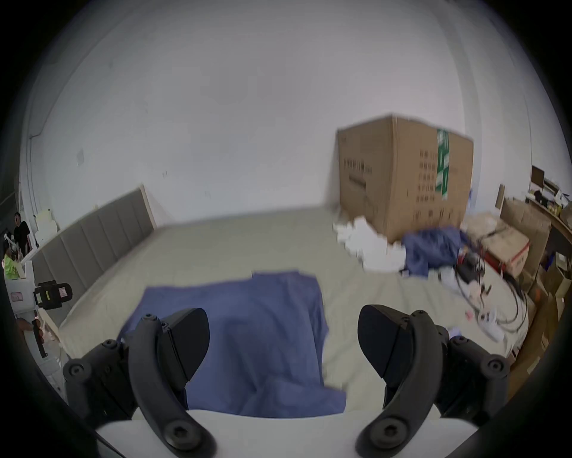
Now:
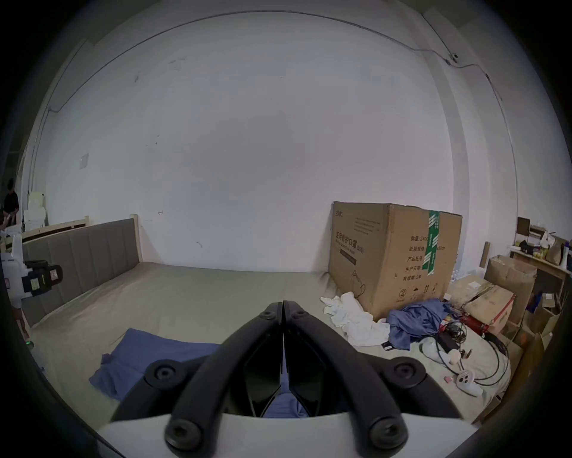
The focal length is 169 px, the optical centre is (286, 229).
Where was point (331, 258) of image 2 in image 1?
[341, 188]
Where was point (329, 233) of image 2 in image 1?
[337, 163]
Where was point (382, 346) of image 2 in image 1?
[400, 272]
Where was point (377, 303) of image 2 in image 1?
[391, 224]
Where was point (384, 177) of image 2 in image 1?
[388, 104]
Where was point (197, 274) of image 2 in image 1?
[209, 223]
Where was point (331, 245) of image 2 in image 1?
[340, 176]
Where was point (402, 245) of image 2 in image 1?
[411, 161]
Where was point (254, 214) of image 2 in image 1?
[256, 154]
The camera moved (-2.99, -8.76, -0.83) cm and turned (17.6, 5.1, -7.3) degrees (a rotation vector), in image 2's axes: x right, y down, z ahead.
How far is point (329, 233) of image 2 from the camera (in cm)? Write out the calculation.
In image 1: (337, 163)
Lens distortion: small
Without the rotation = (337, 163) rotated by (-17.6, -5.1, 7.3) degrees = (322, 224)
Disparity in y = 224 - 233 = -9 px, too small to triangulate
Depth by eye ≈ 114.9 cm
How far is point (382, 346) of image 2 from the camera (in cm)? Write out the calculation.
In image 1: (400, 272)
Lens distortion: too large to triangulate
Depth by eye ≈ 44.0 cm
